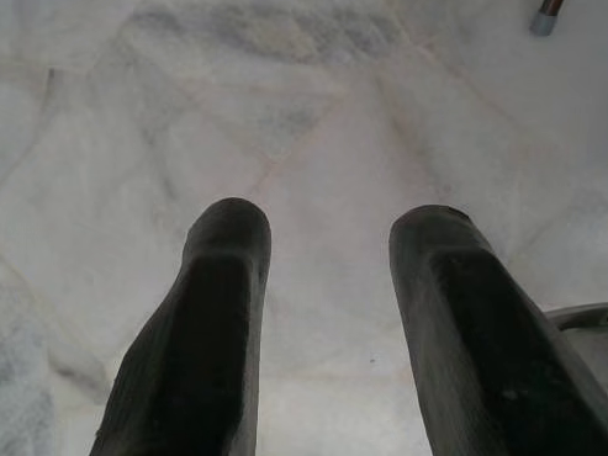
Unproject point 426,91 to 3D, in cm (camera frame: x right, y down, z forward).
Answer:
(15.2, -17.1, 62.5)

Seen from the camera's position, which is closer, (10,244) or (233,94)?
(233,94)

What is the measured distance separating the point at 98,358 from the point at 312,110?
1.489 ft

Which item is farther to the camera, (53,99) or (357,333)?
(53,99)

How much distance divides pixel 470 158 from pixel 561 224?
133 mm

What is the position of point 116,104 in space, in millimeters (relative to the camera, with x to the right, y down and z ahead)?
(-266, -176, 698)

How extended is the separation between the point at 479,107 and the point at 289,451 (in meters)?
0.501

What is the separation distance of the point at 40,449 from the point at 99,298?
0.235 meters

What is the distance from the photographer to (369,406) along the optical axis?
25.60 inches

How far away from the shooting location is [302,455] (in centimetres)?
66.6

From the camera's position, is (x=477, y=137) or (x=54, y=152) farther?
(x=54, y=152)

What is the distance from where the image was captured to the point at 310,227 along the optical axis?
0.656m

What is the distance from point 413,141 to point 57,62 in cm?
52.7

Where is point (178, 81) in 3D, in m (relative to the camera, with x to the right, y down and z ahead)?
(-0.174, -0.201, 0.680)

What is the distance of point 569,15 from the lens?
0.595 meters

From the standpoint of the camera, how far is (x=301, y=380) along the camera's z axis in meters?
0.663

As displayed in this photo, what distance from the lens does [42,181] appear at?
72.4 centimetres

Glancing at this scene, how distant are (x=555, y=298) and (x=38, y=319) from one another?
2.283ft

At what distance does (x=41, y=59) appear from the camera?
72.6cm

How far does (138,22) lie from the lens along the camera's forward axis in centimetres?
69.0

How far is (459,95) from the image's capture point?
0.619m
